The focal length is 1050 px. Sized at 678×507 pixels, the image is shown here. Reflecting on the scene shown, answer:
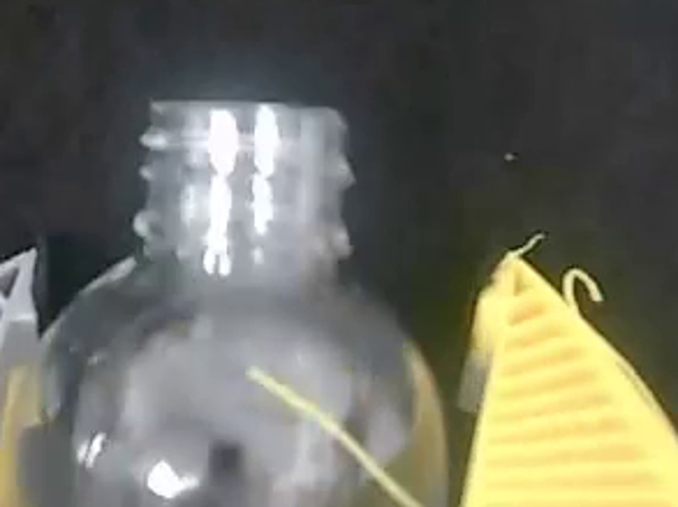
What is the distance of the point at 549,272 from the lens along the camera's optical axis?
138 millimetres

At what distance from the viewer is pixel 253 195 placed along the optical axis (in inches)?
4.06

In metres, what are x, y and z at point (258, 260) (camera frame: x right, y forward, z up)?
(-0.008, 0.104, -0.001)

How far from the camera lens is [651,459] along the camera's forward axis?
0.10 meters

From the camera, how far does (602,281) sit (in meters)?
0.14

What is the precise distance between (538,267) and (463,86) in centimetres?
2.4

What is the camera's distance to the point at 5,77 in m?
0.12

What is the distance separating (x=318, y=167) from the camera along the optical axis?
0.345 feet

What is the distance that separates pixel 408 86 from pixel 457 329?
0.03m

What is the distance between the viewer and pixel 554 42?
135 mm

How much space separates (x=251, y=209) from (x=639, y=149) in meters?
0.06

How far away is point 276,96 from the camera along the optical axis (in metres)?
0.13

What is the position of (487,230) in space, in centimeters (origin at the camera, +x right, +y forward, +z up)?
(1.8, 13.6, 0.3)

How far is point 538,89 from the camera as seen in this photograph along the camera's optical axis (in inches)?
5.33

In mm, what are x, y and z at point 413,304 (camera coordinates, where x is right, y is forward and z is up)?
(9, 136, -6)

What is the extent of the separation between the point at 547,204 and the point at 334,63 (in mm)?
32

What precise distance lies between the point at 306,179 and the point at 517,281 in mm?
39
